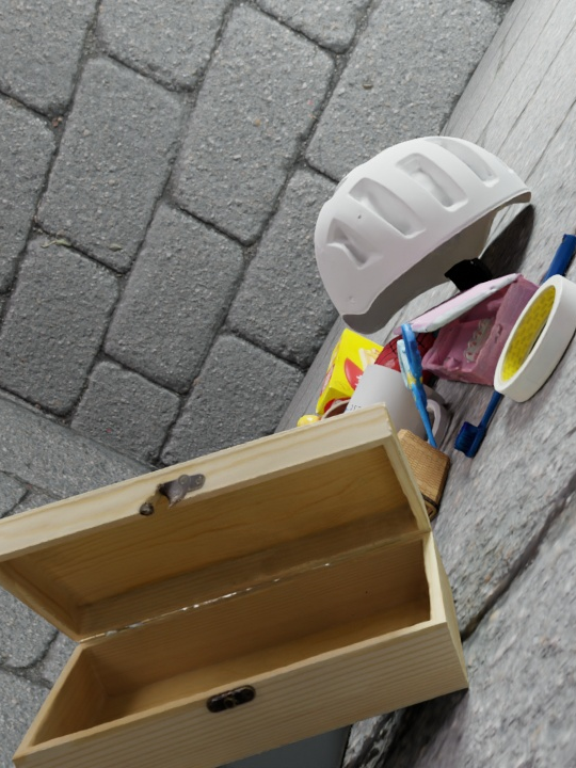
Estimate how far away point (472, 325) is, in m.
0.835
